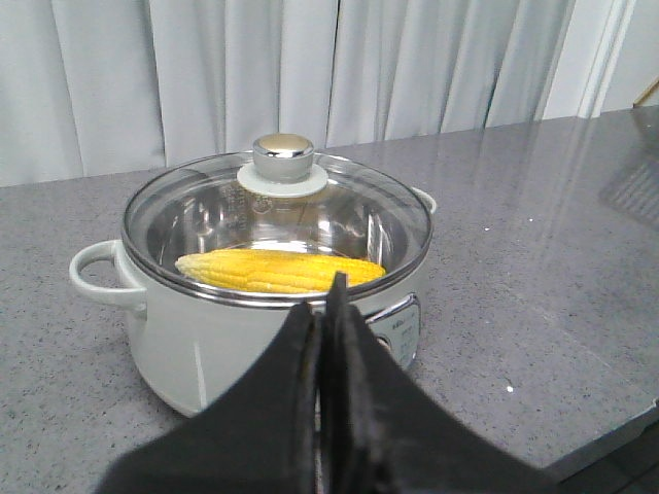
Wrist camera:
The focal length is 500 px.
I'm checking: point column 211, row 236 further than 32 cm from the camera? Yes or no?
yes
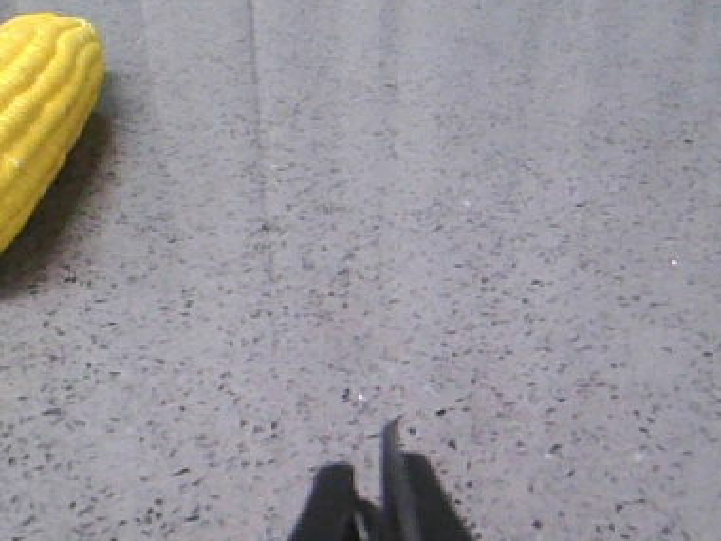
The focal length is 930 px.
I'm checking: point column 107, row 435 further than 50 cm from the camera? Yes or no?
no
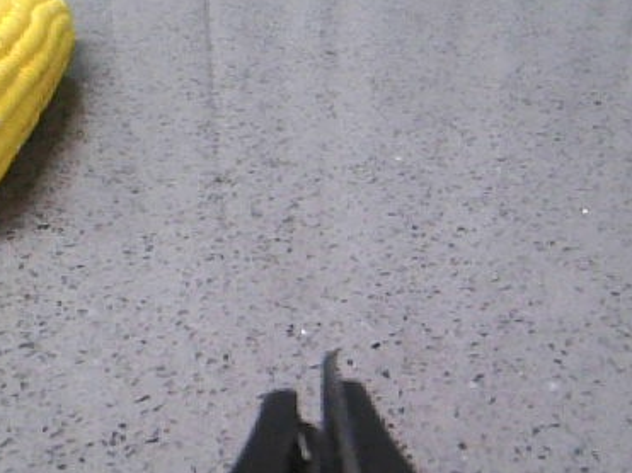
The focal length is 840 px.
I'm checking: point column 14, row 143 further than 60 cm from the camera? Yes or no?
no
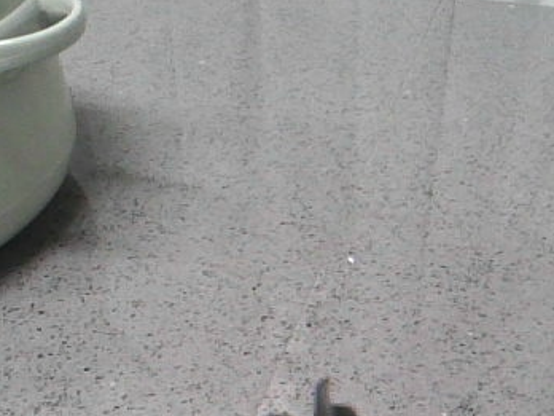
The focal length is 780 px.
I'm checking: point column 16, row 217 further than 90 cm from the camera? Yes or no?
no
